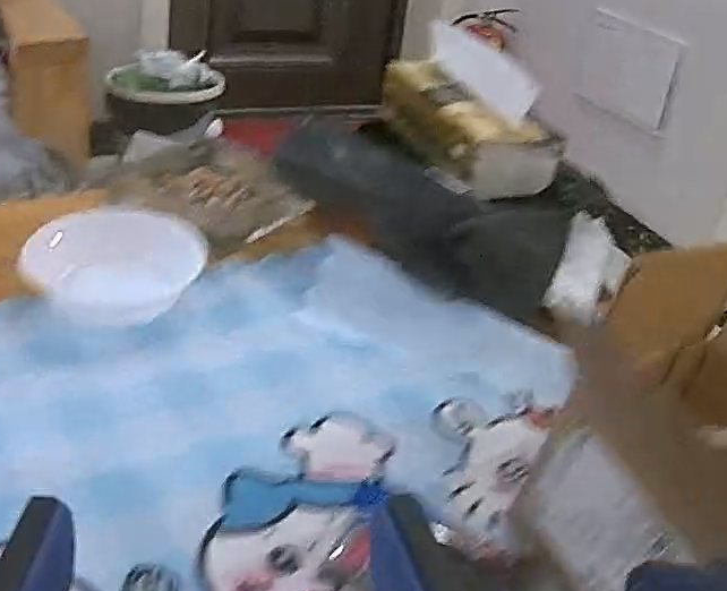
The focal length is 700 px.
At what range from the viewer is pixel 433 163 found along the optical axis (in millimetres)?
610

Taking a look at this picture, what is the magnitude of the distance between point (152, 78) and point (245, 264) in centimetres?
104.1

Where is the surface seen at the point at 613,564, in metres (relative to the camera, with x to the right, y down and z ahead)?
(0.134, 0.133, 0.322)

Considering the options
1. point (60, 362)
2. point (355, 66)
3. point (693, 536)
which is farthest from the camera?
point (355, 66)

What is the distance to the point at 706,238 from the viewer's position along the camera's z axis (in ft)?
5.54

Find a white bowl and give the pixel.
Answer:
[113, 262]

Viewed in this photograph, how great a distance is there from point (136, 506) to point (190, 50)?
6.344 feet

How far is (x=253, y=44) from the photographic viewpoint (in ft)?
7.00

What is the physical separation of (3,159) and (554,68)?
1.63 metres

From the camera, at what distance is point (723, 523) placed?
24.2 cm

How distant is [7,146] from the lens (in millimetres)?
995

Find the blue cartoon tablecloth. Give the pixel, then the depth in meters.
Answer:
(23, 426), 0.388 meters

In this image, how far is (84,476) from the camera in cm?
36.8

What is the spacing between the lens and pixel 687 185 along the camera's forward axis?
5.593 ft

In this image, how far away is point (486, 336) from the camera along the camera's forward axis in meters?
0.55

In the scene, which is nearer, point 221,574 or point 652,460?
point 652,460

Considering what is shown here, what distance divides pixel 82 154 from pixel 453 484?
89.4 centimetres

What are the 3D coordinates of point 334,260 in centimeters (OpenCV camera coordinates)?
(-2.5, -3.0, 60.5)

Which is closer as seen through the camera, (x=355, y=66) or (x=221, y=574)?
(x=221, y=574)
